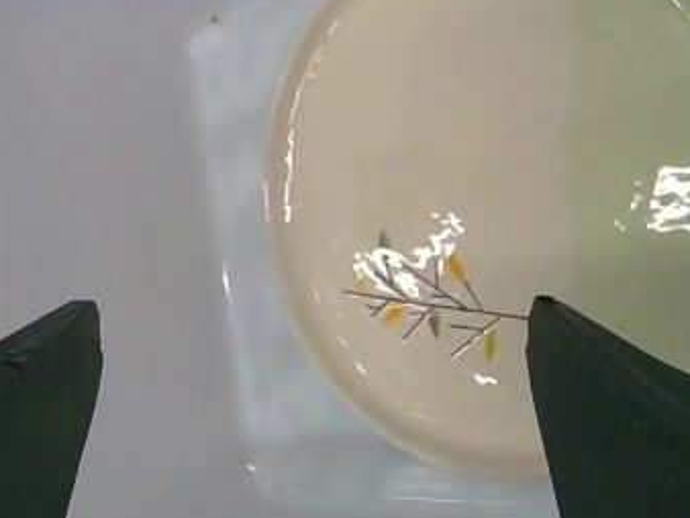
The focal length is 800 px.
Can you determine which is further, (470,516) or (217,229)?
(217,229)

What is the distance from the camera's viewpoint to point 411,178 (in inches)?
13.02

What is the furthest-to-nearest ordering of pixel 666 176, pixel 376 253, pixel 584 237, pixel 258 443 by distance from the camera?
1. pixel 258 443
2. pixel 376 253
3. pixel 584 237
4. pixel 666 176

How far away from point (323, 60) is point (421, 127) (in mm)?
63

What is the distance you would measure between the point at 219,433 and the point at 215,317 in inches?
2.25

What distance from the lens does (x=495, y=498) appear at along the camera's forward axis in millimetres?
319

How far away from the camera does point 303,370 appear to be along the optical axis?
38.0 cm

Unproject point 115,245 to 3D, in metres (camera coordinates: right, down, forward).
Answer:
(-0.107, -0.006, 0.371)

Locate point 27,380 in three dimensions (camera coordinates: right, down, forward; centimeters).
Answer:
(-4.4, 1.7, 11.1)

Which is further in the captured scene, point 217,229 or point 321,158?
point 217,229

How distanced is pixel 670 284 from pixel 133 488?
24.4 centimetres

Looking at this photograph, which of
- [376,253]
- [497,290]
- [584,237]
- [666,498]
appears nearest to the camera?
[666,498]

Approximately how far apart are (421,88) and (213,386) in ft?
0.593

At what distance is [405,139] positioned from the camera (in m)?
0.332

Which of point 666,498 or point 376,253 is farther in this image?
point 376,253

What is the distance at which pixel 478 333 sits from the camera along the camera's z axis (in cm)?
31.6

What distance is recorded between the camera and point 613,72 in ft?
0.894

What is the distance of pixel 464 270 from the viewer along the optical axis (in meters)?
0.318

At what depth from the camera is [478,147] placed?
0.309 metres

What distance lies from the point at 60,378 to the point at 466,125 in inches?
8.66

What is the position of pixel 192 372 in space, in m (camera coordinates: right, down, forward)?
(-0.074, 0.055, 0.393)

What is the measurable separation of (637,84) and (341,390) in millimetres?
173

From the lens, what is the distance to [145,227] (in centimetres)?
38.4
